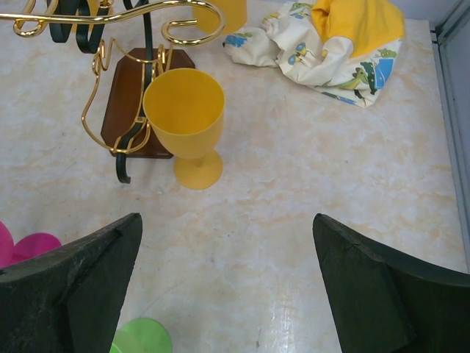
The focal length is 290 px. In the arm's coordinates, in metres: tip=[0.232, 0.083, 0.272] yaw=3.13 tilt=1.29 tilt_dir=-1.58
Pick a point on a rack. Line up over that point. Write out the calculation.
Rack: at (128, 88)
Spot straight below the gripper: (226, 272)
Gap right in the image ≈ -0.167 m
Gap up in the image ≈ 0.288 m
Image right, in the arm's axes = (cos(yaw), sin(yaw)) = (cos(3.13), sin(3.13)) = (-1.000, 0.012)
Image up, in the arm's axes = (-sin(yaw), cos(yaw)) = (-0.012, -1.000)
Move = gap right × image right + gap up × image up = -0.167 × (-1.000, 0.012) + 0.288 × (-0.012, -1.000) = (0.164, -0.290) m
Goal = tip + move = (0.232, 0.083) + (0.164, -0.290) = (0.396, -0.207) m
Length of the move = √(0.164² + (-0.290)²) = 0.333 m
Already lined up (within 0.02 m)? 0.333 ≥ 0.02, so no
